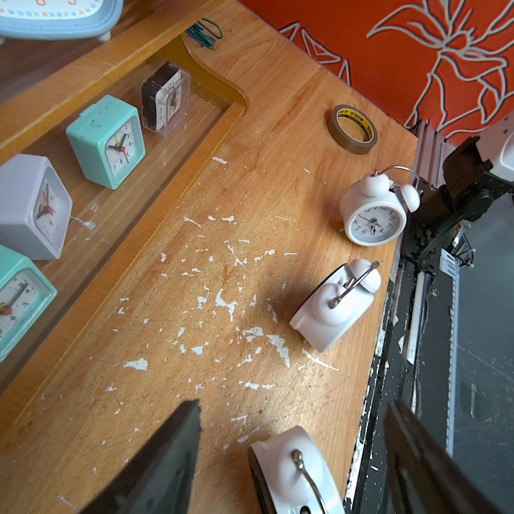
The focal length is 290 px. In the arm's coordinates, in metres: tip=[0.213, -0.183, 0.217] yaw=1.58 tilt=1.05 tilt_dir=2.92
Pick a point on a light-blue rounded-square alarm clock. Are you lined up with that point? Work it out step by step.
Light-blue rounded-square alarm clock: pixel (2, 18)
Where the gripper would land if lowered straight down: (203, 426)
Gap right in the image ≈ -0.154 m
Gap up in the image ≈ 0.170 m
Image right, in the arm's axes = (cos(yaw), sin(yaw)) = (cos(1.58), sin(1.58)) = (-0.009, 1.000)
Image up, in the arm's axes = (-sin(yaw), cos(yaw)) = (-1.000, -0.009)
Move = gap right * image right + gap up * image up = -0.154 * (-0.009, 1.000) + 0.170 * (-1.000, -0.009) = (-0.169, -0.156) m
Target = tip + move = (0.213, -0.183) + (-0.169, -0.156) = (0.044, -0.339) m
Length of the move = sqrt((-0.169)^2 + (-0.156)^2) = 0.230 m
Lined up (within 0.02 m)? 0.230 >= 0.02, so no
